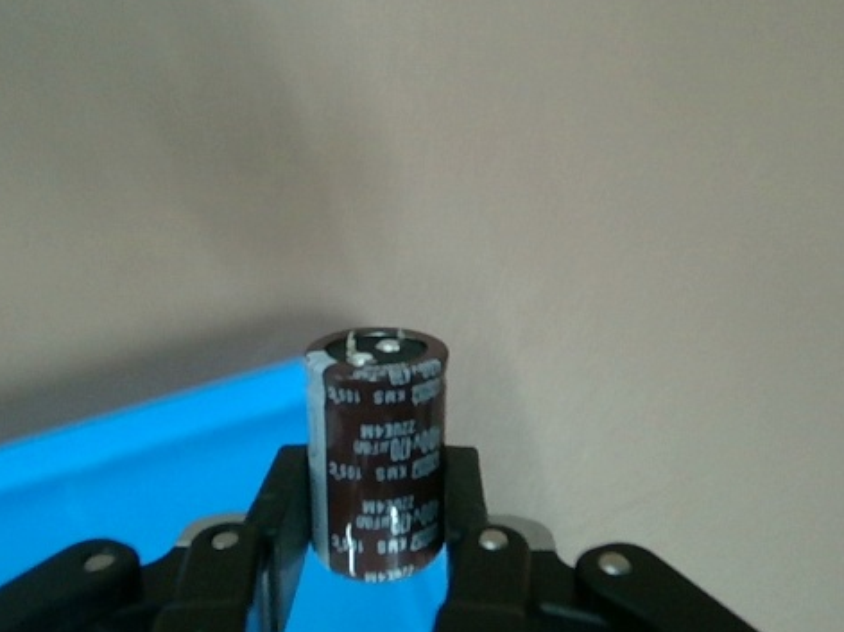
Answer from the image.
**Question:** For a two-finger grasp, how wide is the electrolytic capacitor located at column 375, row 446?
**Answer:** Best guess: 28 mm.

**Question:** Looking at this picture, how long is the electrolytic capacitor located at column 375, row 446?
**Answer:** around 53 mm

